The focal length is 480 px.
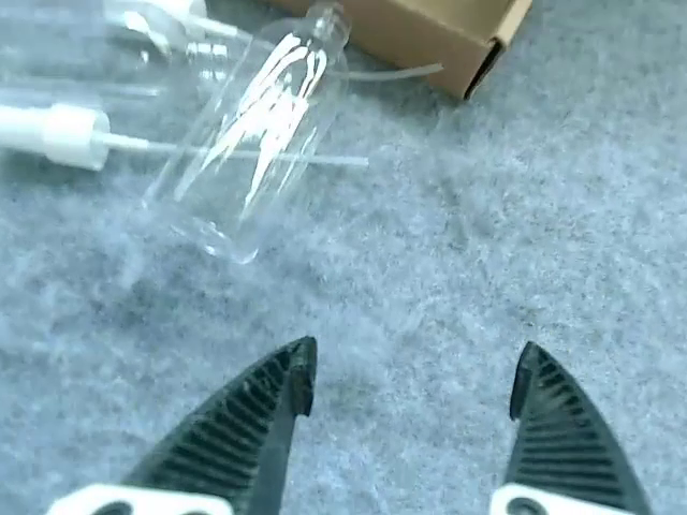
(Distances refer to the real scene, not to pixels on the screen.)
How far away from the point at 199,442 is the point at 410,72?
0.588 feet

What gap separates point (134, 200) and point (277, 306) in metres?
0.07

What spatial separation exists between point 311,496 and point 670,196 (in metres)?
0.20

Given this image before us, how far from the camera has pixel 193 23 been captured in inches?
8.09

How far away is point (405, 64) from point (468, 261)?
3.58 inches

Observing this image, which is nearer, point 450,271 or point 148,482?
point 148,482

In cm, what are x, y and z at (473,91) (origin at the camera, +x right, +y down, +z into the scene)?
(5.3, -7.5, 21.8)

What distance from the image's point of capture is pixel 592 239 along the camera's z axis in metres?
0.21

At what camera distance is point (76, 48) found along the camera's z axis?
8.08 inches

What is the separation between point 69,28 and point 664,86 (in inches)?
10.76

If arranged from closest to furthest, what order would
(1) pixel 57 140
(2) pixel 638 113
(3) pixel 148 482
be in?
(3) pixel 148 482, (1) pixel 57 140, (2) pixel 638 113

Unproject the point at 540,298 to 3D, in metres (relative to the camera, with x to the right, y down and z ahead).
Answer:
(0.075, 0.017, 0.198)

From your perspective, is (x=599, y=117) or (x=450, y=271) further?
(x=599, y=117)

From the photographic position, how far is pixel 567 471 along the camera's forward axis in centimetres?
8.2

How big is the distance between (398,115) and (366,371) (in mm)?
111

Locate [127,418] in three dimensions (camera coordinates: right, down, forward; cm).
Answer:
(-8.0, 5.6, 16.9)

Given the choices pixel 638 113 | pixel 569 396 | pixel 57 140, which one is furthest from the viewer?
pixel 638 113

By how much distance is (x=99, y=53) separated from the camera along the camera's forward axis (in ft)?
0.67

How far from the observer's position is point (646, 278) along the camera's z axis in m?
0.20

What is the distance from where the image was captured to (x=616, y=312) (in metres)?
0.20

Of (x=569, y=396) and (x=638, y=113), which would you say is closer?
(x=569, y=396)

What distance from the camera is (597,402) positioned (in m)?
0.19

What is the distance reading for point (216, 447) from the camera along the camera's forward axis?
0.09m
